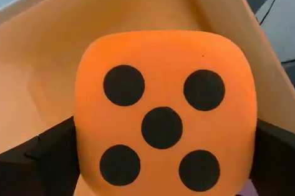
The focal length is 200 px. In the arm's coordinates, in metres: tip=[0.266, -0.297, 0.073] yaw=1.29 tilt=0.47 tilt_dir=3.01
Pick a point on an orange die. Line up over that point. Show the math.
Orange die: at (163, 112)
Spot straight below the gripper: (161, 119)
Offset right in the picture: about 0.001 m
Offset up in the picture: about 0.005 m
Picture right, in the arm's axes = (cos(yaw), sin(yaw)) = (cos(1.29), sin(1.29)) = (0.277, 0.961)
Picture up, in the arm's axes = (-sin(yaw), cos(yaw)) = (-0.961, 0.277)
Move = offset right * picture right + offset up * picture up = 0.001 * (0.277, 0.961) + 0.005 * (-0.961, 0.277) = (-0.005, 0.002) m
Target = tip + move = (0.266, -0.297) + (-0.005, 0.002) = (0.261, -0.295) m
Length of the move = sqrt((-0.005)^2 + 0.002^2) = 0.005 m
Lined up to begin with (within 0.02 m)? 0.005 < 0.02, so yes
